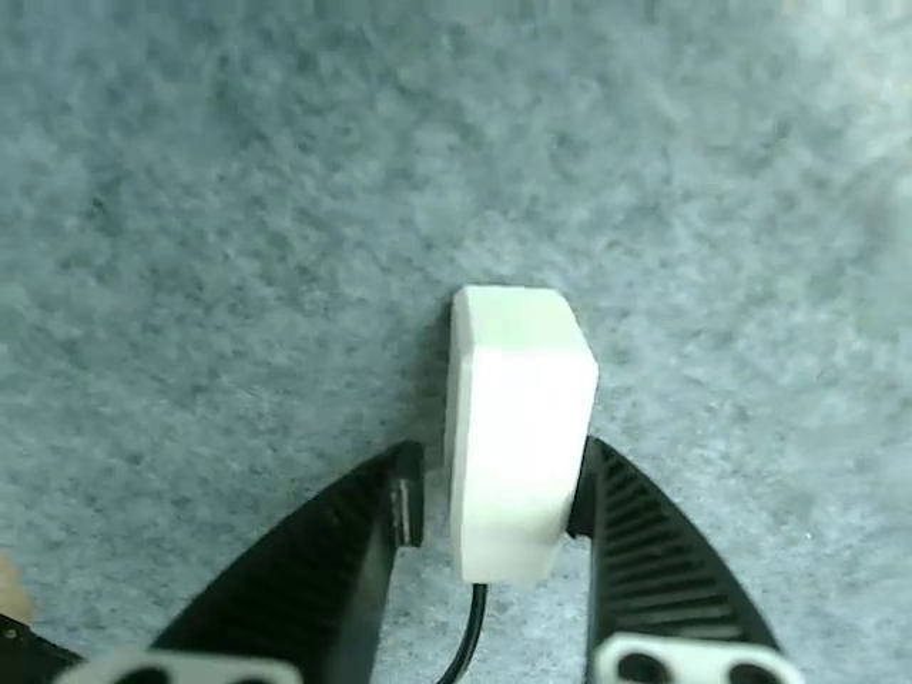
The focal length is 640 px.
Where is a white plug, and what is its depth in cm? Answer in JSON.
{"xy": [522, 399], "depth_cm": 9.9}
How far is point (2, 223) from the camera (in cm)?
11.3
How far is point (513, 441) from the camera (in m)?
0.103
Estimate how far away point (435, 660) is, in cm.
18.8
